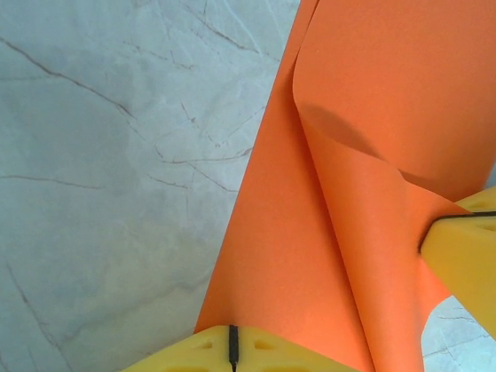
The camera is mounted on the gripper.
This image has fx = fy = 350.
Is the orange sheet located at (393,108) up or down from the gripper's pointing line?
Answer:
Up.
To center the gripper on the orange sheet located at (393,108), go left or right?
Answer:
Right.
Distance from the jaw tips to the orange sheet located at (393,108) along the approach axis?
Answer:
1.4 in.
